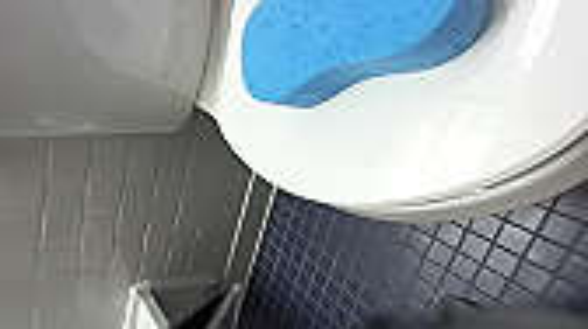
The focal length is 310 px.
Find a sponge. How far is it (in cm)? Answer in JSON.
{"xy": [351, 43], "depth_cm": 25.9}
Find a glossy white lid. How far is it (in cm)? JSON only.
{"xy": [421, 148], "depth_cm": 26.9}
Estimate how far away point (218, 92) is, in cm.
58.2
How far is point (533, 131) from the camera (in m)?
0.219
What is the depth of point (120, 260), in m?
0.838
